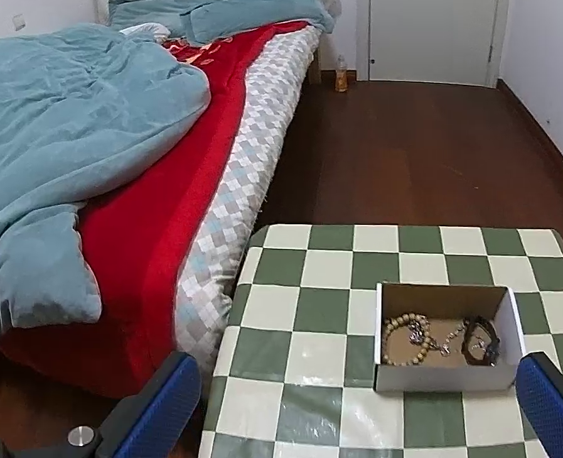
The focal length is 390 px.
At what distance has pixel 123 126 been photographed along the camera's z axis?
2.639ft

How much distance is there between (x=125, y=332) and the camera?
1.928 feet

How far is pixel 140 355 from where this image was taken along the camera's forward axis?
1.964ft

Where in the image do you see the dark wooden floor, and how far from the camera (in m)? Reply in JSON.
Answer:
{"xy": [416, 155], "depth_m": 1.630}

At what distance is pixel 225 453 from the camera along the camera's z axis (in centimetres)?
40.4

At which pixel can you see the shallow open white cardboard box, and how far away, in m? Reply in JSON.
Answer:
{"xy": [444, 378], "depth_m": 0.395}

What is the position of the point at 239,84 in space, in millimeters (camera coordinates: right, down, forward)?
(-142, -440, 1128)

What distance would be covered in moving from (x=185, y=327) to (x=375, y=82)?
2.200 m

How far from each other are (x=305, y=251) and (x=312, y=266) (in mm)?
36

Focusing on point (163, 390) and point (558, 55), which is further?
point (558, 55)

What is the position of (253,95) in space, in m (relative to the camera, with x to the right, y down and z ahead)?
(-0.094, -0.393, 1.096)

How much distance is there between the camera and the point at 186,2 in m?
1.974

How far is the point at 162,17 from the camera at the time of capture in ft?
6.450

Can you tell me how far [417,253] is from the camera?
0.601 m

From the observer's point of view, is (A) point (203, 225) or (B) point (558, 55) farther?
(B) point (558, 55)

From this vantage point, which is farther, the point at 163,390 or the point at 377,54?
the point at 377,54

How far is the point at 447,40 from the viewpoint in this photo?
2044 millimetres

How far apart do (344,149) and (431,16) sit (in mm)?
1132

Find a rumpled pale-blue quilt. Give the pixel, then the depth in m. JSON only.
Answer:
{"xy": [39, 168], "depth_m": 0.623}

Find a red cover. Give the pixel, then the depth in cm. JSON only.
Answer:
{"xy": [177, 218], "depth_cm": 66.8}

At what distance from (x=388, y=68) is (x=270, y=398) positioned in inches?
90.81
